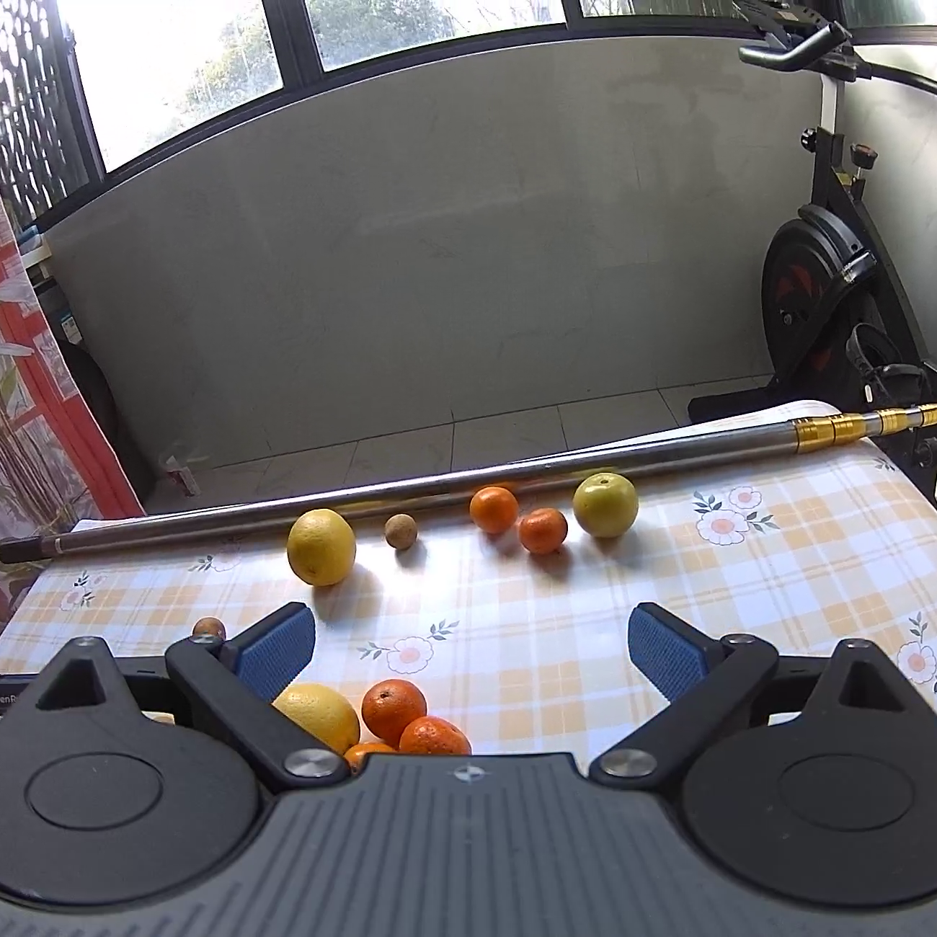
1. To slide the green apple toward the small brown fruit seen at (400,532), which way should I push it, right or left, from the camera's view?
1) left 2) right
1
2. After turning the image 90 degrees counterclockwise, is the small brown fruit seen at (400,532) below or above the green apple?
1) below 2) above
1
